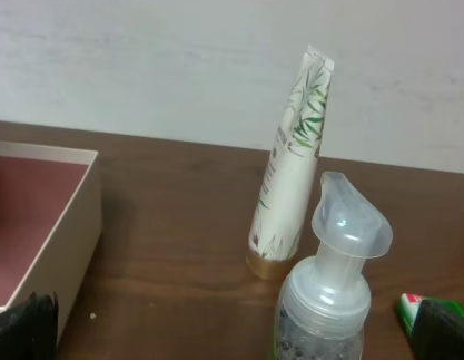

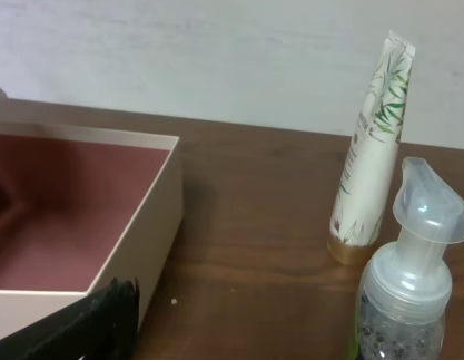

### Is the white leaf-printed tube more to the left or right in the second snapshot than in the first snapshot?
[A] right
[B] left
[A]

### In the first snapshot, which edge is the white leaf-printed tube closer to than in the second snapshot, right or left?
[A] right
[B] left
[B]

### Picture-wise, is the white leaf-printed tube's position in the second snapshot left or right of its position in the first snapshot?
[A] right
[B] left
[A]

